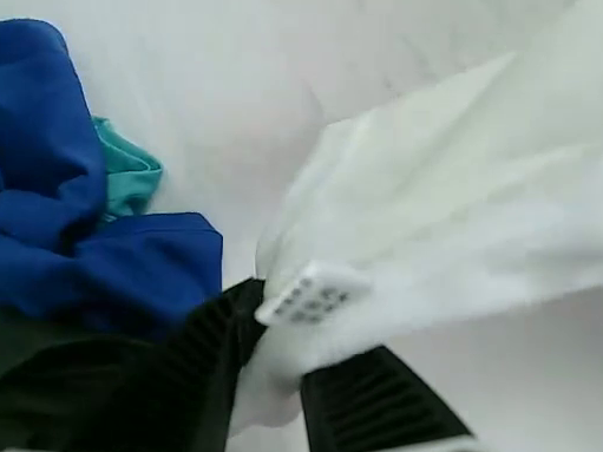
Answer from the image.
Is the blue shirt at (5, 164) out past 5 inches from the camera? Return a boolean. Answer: true
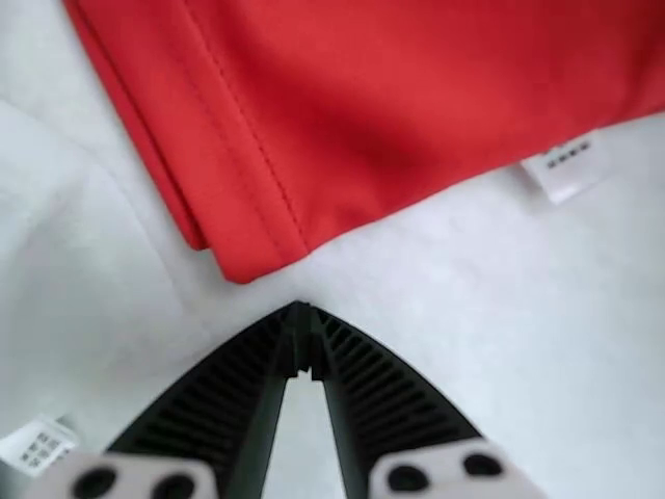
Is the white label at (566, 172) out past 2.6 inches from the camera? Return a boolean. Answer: true
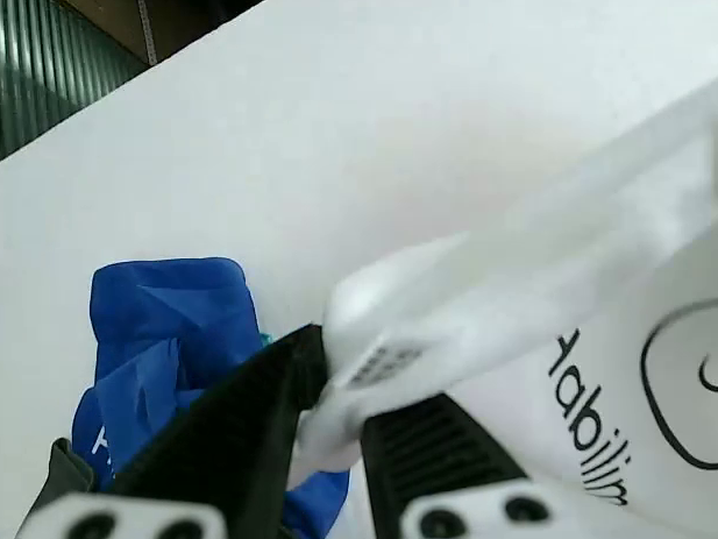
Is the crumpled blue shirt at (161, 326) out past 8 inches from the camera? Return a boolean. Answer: true
